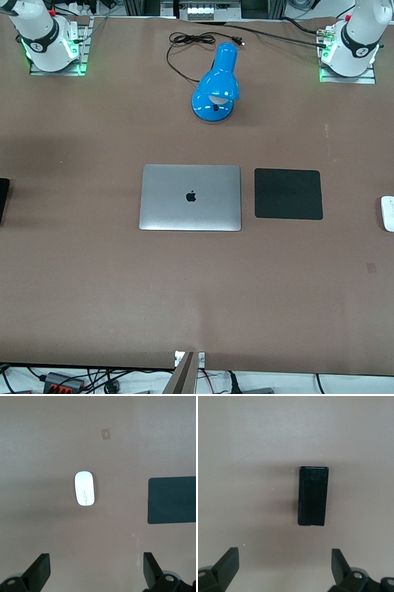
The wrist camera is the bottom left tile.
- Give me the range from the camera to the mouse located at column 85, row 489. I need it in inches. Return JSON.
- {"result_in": 20.3}
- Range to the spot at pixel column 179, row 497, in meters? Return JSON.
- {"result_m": 0.512}
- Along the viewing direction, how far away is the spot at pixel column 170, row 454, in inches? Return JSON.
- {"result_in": 18.9}
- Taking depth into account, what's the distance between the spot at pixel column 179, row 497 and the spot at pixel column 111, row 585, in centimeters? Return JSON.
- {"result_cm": 43.0}
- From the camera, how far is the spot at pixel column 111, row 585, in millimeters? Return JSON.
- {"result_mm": 620}
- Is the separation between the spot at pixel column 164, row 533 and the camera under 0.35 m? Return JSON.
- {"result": false}
